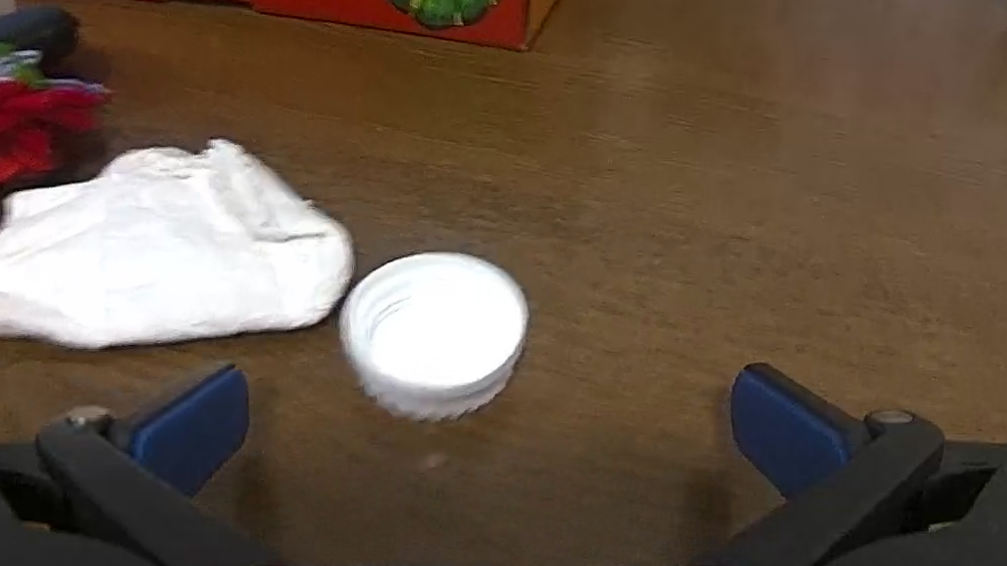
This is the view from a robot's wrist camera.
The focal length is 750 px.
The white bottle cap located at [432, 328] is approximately 41 millimeters in width.
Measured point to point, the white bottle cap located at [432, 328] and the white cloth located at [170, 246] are 80 millimeters apart.
